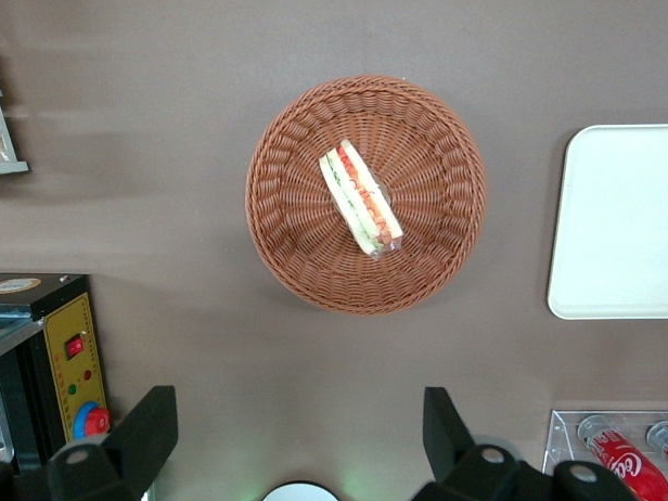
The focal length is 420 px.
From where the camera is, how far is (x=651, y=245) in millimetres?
571

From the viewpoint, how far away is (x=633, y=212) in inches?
22.02

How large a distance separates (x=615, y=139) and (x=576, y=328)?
0.870ft

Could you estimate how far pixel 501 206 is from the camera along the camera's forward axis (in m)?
0.565

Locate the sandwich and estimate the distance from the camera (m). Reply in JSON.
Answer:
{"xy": [359, 197], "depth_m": 0.477}

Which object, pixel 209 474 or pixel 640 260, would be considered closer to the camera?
pixel 640 260

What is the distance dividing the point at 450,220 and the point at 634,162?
0.249 metres

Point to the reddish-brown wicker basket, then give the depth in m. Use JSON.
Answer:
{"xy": [290, 232], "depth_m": 0.572}

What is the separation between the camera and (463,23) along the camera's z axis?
1.668 feet

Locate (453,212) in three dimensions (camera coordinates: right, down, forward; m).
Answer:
(0.155, -0.050, 0.545)

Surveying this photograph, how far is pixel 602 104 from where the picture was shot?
0.528 meters

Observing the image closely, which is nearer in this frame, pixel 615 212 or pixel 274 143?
pixel 274 143

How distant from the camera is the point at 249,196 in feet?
1.695

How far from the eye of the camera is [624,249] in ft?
1.882

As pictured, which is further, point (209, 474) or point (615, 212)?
point (209, 474)

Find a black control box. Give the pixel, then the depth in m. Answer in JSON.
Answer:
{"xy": [50, 362], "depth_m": 0.518}

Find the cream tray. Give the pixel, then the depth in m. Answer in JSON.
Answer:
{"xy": [619, 220], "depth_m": 0.563}

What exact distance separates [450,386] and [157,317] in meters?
0.454

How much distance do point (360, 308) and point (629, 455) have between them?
1.349 ft

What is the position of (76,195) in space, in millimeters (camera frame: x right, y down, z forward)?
(-354, -75, 576)

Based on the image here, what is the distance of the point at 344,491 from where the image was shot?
0.696 metres
